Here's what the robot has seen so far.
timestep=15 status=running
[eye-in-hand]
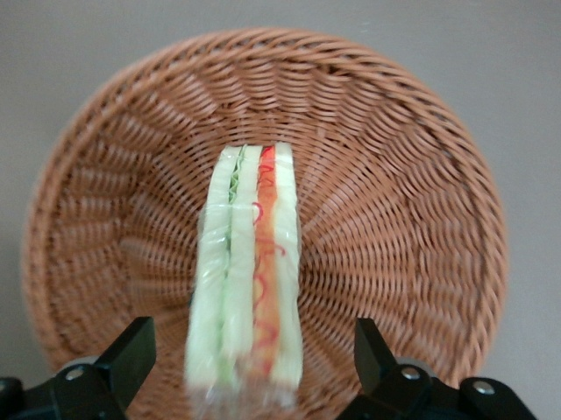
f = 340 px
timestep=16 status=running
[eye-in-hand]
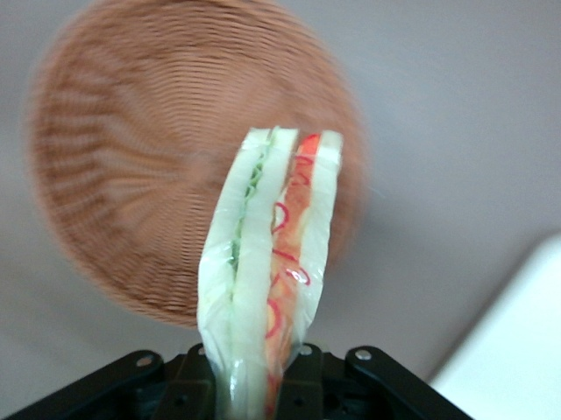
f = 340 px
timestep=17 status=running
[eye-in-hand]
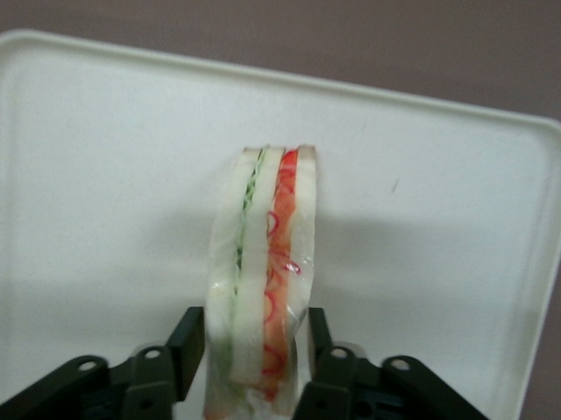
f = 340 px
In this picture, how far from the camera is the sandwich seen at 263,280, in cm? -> 15.2 cm
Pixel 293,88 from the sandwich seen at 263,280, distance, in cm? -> 12.6 cm
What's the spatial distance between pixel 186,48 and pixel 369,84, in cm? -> 11.6 cm
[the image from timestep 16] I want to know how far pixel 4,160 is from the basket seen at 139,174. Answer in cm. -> 16.2 cm
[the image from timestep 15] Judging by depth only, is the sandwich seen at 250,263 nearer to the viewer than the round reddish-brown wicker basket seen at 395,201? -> yes
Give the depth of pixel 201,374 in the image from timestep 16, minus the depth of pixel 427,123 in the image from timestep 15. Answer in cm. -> -9.3 cm
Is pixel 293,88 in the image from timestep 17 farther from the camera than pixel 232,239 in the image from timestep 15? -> yes
